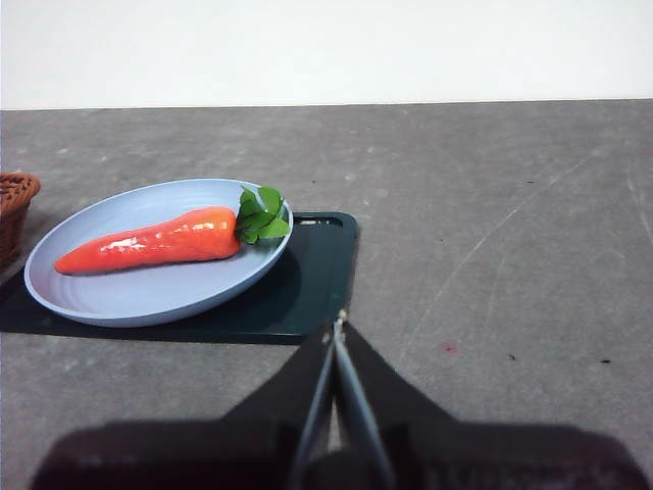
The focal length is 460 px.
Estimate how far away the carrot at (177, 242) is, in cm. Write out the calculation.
Actual size: about 16.1 cm
Endpoints: (84, 274), (282, 207)
Size in pixels = sqrt((282 - 84)^2 + (274 - 207)^2) = 209 px
Distance from the camera = focal length * actual size / size in pixels = 460 * 16.1 / 209 = 35.4 cm
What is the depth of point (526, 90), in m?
0.693
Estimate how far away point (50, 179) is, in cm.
54.8
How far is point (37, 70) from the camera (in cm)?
77.5
